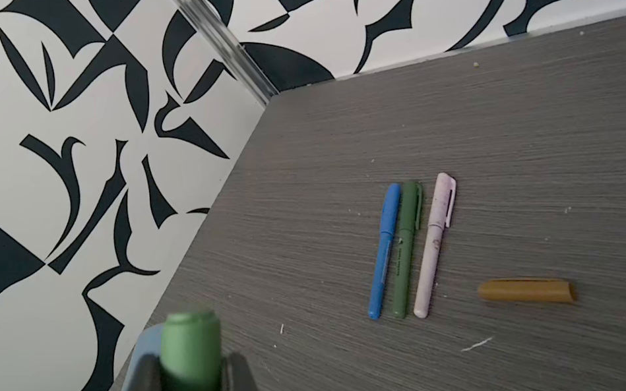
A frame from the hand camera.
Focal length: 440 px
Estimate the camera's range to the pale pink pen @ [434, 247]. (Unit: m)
~0.453 metres
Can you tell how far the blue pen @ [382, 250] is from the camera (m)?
~0.480 metres
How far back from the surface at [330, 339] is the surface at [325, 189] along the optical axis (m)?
~0.129 metres
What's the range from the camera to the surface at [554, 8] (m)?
~0.561 metres
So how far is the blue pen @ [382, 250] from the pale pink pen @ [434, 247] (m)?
~0.049 metres
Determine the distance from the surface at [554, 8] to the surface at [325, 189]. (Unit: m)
~0.315 metres
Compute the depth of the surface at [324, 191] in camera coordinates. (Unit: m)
~0.594 metres
